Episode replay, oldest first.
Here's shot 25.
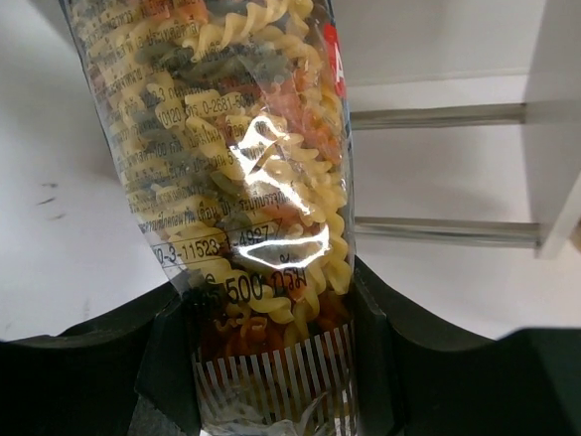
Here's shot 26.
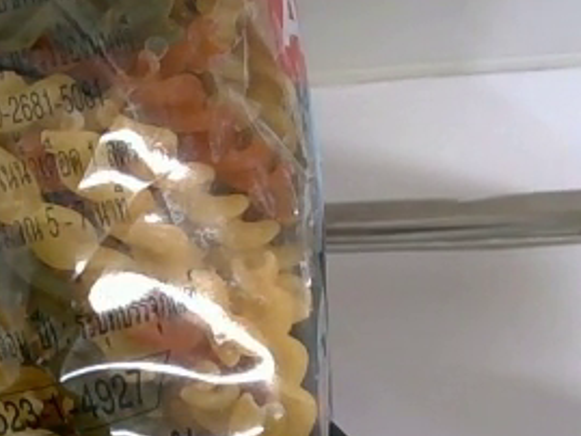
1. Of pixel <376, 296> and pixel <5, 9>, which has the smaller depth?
pixel <5, 9>
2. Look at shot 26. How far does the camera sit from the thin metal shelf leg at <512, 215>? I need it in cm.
40.8cm
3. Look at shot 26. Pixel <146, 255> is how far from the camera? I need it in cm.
9.4cm
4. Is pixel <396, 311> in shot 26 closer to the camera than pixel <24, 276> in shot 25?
no
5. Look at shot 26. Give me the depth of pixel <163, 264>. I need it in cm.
9.5cm
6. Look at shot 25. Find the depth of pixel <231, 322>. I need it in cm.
9.4cm
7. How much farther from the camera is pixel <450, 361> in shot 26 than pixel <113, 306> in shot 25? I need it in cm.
12.8cm
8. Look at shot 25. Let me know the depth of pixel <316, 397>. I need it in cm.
9.8cm
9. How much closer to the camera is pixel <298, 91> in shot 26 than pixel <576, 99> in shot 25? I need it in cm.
16.4cm
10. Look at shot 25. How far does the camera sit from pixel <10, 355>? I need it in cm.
4.3cm
